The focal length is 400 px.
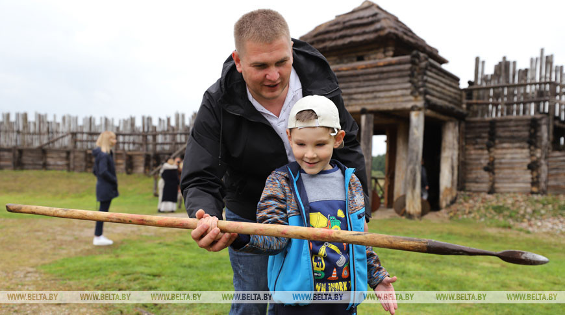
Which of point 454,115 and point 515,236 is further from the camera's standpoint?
point 454,115

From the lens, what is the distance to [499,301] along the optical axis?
483cm

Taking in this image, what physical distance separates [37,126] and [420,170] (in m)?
25.6

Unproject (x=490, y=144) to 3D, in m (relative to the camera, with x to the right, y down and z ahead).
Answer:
(7.35, -0.47, 14.26)

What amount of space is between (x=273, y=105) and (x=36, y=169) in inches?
1120

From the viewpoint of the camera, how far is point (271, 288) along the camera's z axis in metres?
2.22

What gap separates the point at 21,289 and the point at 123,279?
1.14 m

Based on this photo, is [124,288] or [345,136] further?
[124,288]

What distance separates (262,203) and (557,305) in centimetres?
452

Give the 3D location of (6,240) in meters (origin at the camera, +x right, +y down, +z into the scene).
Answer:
(-5.57, 1.67, 8.15)

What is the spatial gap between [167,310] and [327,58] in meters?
12.1

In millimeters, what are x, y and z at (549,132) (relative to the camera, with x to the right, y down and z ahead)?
(8893, -834, 13477)

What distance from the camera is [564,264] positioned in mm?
6961

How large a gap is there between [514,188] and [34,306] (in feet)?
46.7

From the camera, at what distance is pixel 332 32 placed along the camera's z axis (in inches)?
574

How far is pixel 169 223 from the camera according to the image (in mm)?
2039

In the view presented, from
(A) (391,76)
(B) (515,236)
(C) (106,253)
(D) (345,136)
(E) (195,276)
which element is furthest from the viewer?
(A) (391,76)

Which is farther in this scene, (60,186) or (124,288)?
(60,186)

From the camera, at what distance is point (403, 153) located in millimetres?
14836

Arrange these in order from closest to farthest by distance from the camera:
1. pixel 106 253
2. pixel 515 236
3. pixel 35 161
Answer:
pixel 106 253 < pixel 515 236 < pixel 35 161

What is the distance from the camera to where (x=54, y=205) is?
15836 millimetres

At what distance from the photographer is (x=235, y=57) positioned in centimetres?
248

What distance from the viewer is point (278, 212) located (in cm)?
218
